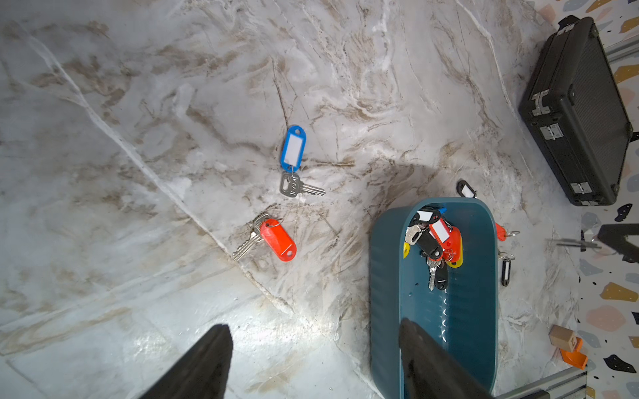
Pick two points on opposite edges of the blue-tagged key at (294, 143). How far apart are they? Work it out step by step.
True size ≈ 4.8 cm
Edge pixels: (287, 172), (299, 126)
Size in the image = sqrt((299 - 287)^2 + (172 - 126)^2) = 48 px
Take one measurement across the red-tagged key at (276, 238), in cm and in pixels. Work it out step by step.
True size ≈ 4.7 cm
Edge pixels: (264, 221), (292, 259)
Size in the image = sqrt((292 - 264)^2 + (259 - 221)^2) = 47 px
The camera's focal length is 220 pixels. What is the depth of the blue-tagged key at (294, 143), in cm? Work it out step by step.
Depth = focal length * true size / size in the image = 220 * 4.8 / 48 = 22.0 cm
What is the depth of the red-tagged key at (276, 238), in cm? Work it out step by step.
Depth = focal length * true size / size in the image = 220 * 4.7 / 47 = 22.0 cm
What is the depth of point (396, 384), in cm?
21.9
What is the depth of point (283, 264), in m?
0.23
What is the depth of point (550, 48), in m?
0.44
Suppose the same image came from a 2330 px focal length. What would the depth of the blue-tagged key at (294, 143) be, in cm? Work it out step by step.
Depth = focal length * true size / size in the image = 2330 * 4.8 / 48 = 233.0 cm
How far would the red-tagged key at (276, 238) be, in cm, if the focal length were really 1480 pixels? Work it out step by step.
Depth = focal length * true size / size in the image = 1480 * 4.7 / 47 = 148.0 cm
